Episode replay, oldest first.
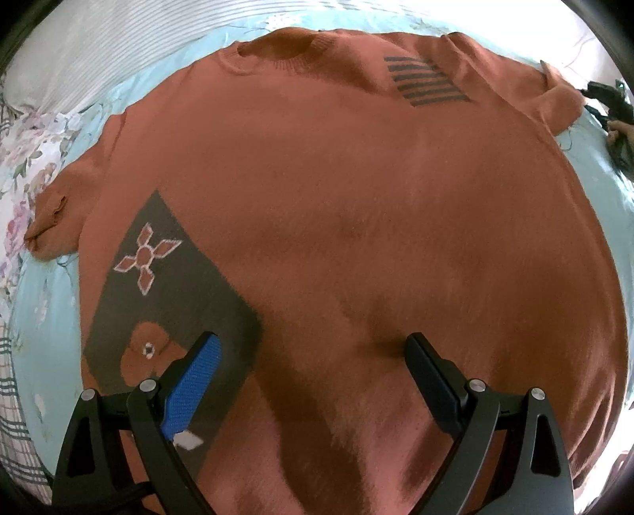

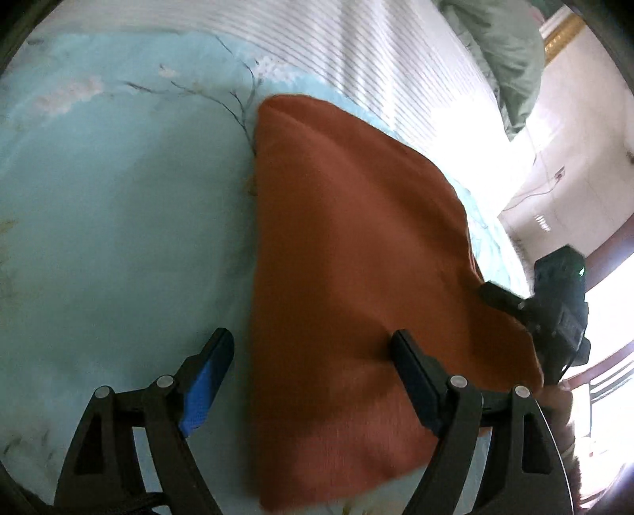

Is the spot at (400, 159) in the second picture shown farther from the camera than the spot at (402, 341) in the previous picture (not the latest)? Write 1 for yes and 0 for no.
1

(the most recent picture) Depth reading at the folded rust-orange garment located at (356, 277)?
121mm

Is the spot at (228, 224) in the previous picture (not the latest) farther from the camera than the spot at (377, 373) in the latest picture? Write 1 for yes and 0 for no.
1

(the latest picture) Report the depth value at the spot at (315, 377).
95mm

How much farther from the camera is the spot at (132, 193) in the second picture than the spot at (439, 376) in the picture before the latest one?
23mm

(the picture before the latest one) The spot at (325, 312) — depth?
120mm

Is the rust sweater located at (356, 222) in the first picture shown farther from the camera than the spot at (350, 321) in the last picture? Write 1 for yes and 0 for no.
1

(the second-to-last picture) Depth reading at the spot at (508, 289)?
109mm

